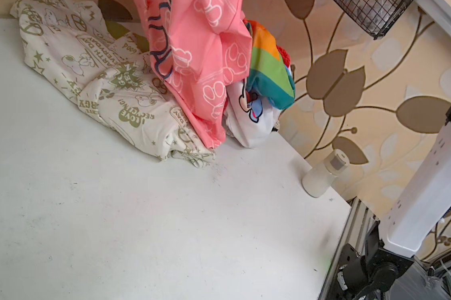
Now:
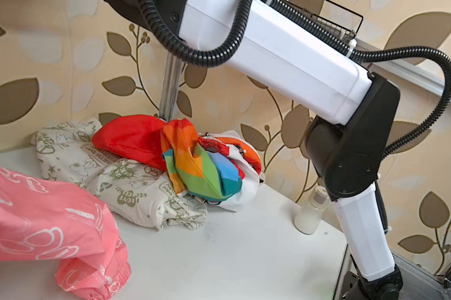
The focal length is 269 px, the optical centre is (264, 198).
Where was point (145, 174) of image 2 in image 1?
[153, 89]
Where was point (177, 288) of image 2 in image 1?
[178, 230]
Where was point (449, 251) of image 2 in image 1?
[443, 242]
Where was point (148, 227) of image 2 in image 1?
[150, 155]
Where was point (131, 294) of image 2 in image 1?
[128, 228]
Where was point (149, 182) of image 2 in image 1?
[158, 101]
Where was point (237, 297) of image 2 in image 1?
[239, 250]
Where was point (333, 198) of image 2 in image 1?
moved
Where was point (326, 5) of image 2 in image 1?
out of view
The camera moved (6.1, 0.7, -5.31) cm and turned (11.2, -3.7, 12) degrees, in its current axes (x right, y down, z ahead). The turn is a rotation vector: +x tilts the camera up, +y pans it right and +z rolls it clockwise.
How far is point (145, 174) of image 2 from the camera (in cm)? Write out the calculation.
Match in image 1: (153, 89)
Lens distortion: small, but non-square pixels can throw off triangulation
Depth by eye ~ 54.6 cm
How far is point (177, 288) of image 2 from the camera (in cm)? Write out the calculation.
Match in image 1: (178, 230)
Lens distortion: small, but non-square pixels can throw off triangulation
Depth by eye ~ 44.7 cm
